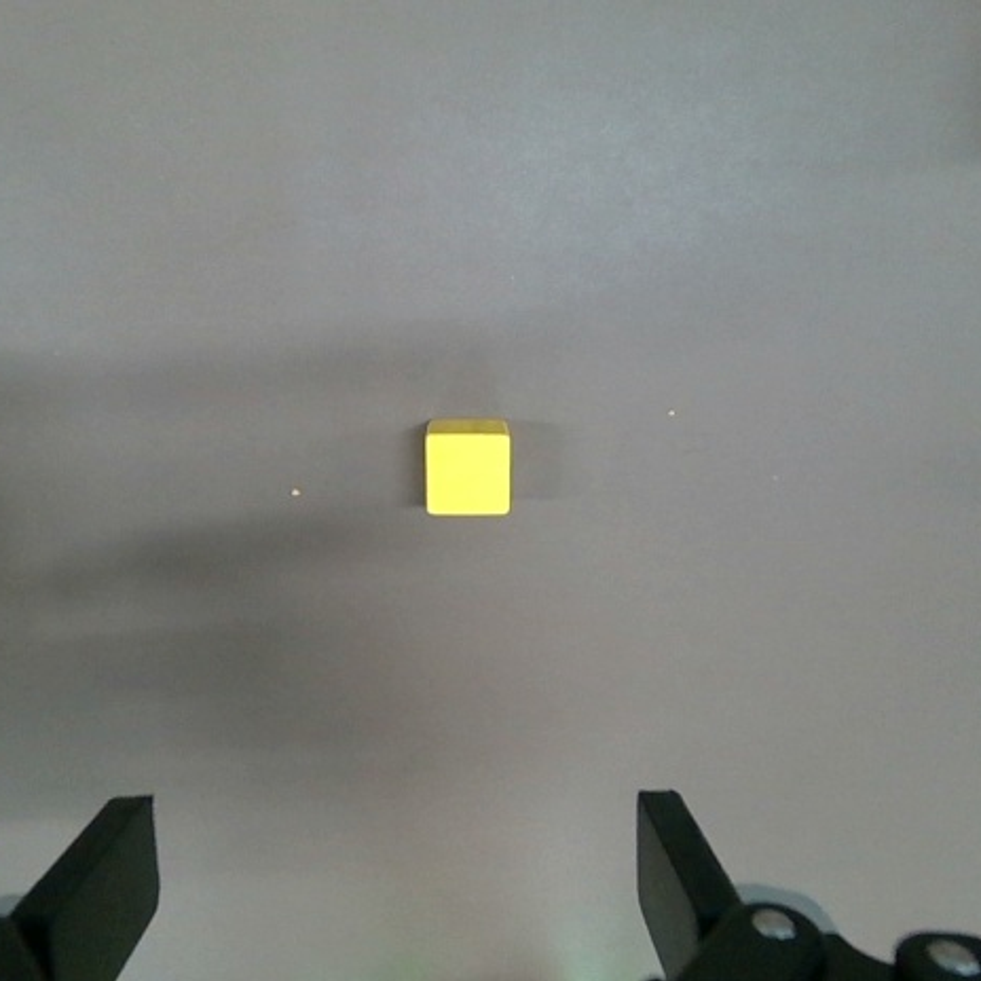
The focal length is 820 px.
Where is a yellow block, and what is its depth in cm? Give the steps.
Position in the image: (468, 449)
Endpoints: (426, 467), (508, 467)
Apparent span = 508 - 426 = 82 px
Physical span ≈ 4.9 cm
Distance = focal length · physical span / apparent span = 820 · 4.9 / 82 = 49.0 cm
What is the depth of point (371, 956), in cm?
65.7
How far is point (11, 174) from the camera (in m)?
0.486
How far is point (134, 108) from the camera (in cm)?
47.4
